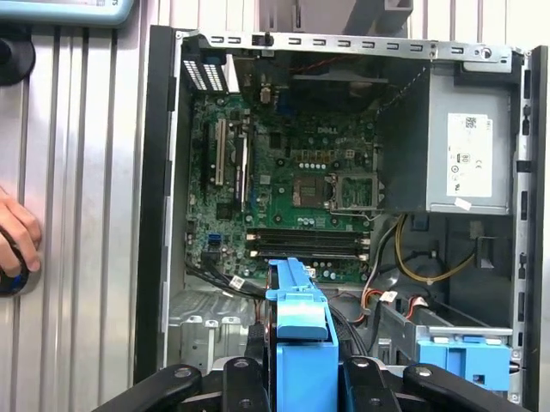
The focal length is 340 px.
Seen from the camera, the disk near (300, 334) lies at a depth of 120 mm.
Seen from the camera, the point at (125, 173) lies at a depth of 470 mm.
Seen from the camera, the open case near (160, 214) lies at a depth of 295 mm.
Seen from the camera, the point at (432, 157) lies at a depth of 316 mm.
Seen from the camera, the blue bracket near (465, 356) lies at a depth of 300 mm.
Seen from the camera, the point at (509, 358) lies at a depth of 301 mm.
